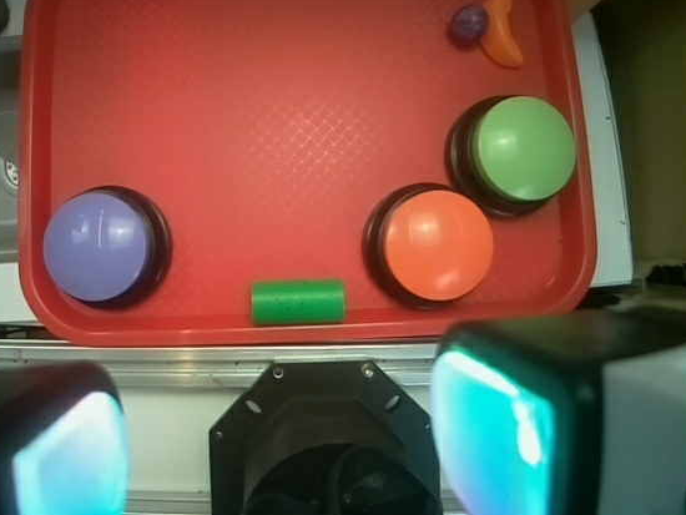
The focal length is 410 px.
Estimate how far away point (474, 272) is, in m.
0.262
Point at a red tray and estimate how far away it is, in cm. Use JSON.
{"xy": [277, 84], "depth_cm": 30.3}
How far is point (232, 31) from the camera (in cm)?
30.5
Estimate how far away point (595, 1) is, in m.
0.269
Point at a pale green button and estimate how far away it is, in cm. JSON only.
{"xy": [520, 149], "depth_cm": 26.6}
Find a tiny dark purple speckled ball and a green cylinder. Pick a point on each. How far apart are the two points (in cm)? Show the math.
Tiny dark purple speckled ball: pixel (470, 24), depth ≈ 28.6 cm
Green cylinder: pixel (297, 302), depth ≈ 27.0 cm
Gap in the image plane ≈ 23.3 cm
Depth gap = 28.6 − 27.0 = 1.6 cm
Total distance = √(gap in the image plane² + depth gap²) = √(23.3² + 1.6²) = 23.4 cm
